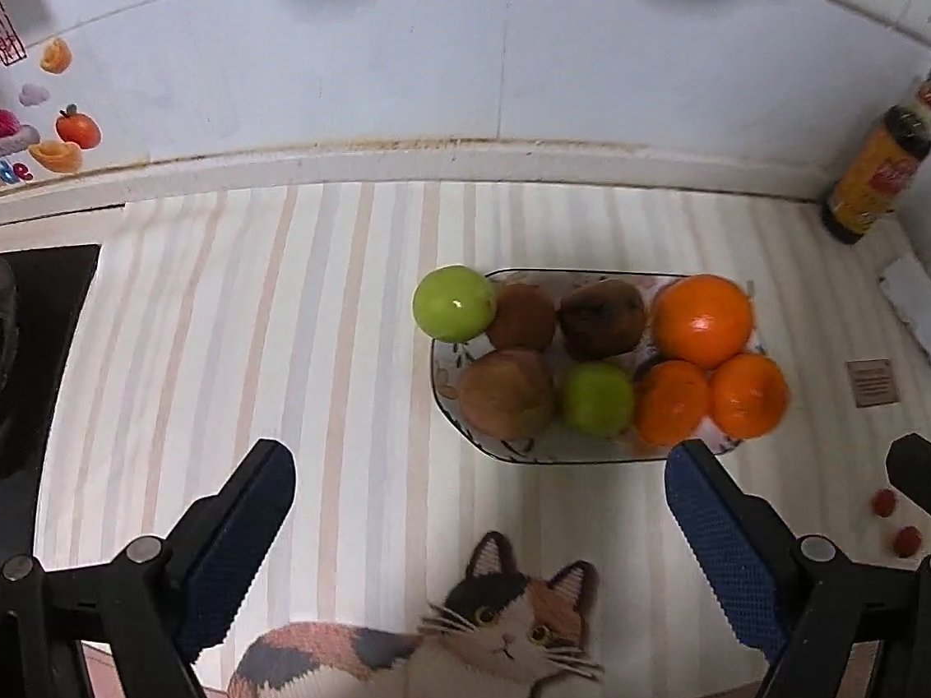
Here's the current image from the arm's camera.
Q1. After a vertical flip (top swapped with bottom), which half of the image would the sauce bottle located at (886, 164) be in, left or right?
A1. right

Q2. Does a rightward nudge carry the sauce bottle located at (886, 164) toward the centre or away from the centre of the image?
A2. away from the centre

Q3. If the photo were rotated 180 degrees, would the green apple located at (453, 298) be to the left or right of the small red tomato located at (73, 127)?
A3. left

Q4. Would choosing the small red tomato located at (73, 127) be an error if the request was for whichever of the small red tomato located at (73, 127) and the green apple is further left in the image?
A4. no

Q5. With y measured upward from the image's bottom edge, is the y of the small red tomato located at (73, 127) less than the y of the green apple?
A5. no

